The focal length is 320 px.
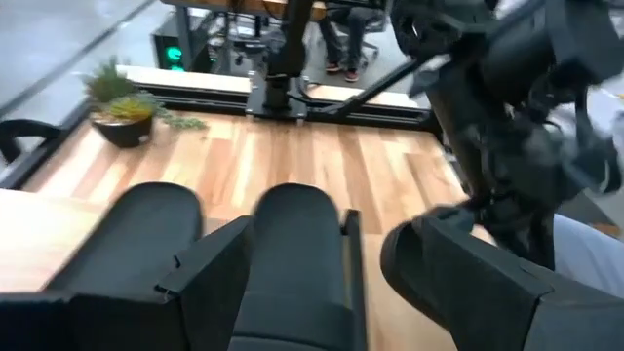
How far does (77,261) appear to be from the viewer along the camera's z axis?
21.1 centimetres

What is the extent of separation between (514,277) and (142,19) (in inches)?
167.98

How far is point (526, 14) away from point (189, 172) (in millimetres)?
494

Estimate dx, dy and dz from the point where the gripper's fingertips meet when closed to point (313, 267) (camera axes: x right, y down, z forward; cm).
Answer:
(-1.1, 4.3, 11.2)

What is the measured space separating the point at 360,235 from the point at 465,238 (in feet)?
0.552

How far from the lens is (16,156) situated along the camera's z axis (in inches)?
19.86

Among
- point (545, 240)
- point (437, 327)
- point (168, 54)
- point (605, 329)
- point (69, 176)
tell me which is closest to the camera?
point (605, 329)

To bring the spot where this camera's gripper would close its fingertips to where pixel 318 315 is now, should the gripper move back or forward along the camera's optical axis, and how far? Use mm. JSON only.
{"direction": "forward", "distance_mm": 67}

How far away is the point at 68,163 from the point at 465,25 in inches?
23.55

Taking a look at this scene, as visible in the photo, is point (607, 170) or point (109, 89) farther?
point (109, 89)

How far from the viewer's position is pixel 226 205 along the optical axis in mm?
496

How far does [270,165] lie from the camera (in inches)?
22.82

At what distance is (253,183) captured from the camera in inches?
21.22

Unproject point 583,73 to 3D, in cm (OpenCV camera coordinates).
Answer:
(18.5, -7.2, 21.5)

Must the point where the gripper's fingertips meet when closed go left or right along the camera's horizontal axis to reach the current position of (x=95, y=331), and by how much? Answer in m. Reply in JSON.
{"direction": "left", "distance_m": 0.037}

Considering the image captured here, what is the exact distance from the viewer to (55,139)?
53.7 centimetres

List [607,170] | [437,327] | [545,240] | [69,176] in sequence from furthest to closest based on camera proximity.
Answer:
[69,176]
[437,327]
[545,240]
[607,170]

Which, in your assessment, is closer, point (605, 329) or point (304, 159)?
point (605, 329)

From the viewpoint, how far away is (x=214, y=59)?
245.8 cm

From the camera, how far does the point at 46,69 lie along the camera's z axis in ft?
7.950

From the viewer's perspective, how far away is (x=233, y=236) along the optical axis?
86 millimetres

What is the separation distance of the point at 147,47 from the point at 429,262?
3482mm

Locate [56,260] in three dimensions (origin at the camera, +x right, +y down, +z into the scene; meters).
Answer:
(-0.195, 0.062, 0.235)

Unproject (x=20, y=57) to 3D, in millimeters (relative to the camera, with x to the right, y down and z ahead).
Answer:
(-2346, -972, 2504)

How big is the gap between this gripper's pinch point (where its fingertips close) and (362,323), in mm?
110

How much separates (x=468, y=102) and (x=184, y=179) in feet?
1.425
